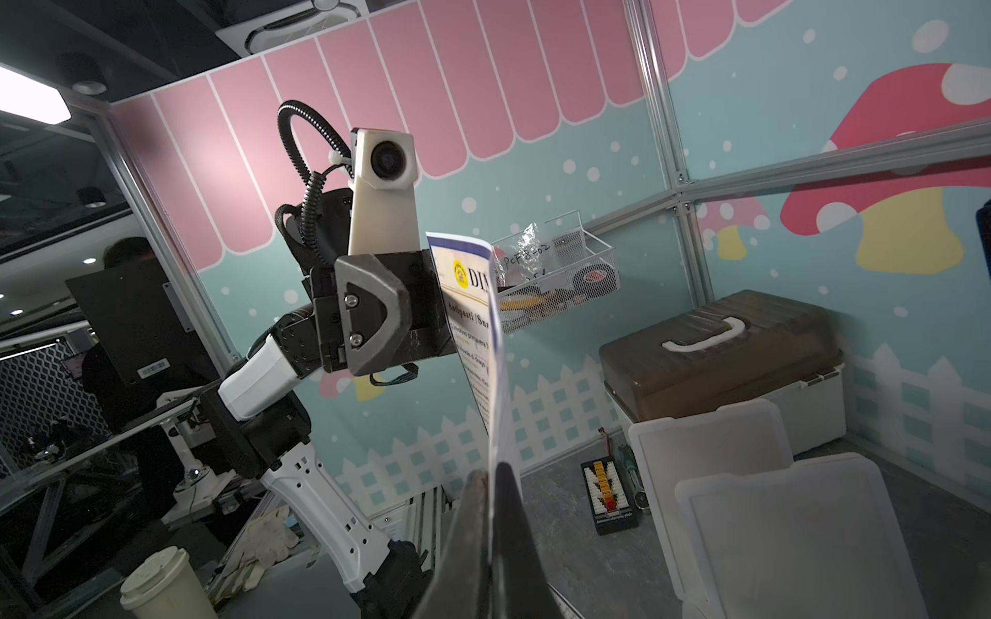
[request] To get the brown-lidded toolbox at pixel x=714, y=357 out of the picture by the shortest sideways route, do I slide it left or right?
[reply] Right
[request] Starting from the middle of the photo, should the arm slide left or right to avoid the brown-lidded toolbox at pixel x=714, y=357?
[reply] Left
